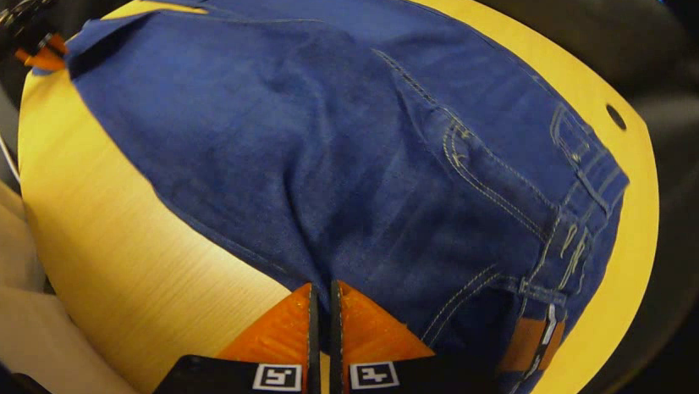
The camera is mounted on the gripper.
- I need to know which of the spot at pixel [104, 135] and the spot at pixel [445, 318] is farther from the camera.
= spot at pixel [104, 135]
- Does the camera see the spot at pixel [341, 295] from a shorter distance than the spot at pixel [498, 213]?
= Yes.
- If I drew a straight line from the spot at pixel [104, 176] to the spot at pixel [445, 318], how long would it be? Measure in cm.
= 27.3
- Quick one: depth of the spot at pixel [104, 176]? Measure in cm.
= 15.3
- distance camera the spot at pixel [351, 126]
Measure in cm.
= 18.2
- What's the camera's distance to the spot at pixel [517, 151]? Measure in cm.
= 18.9
